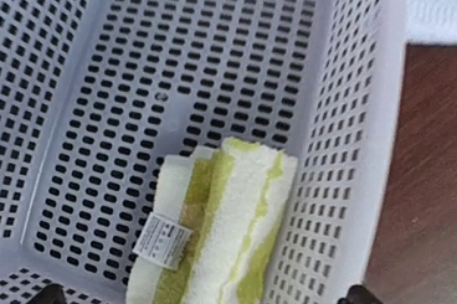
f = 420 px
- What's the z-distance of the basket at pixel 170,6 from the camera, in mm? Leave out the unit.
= 331
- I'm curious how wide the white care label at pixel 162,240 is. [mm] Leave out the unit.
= 29
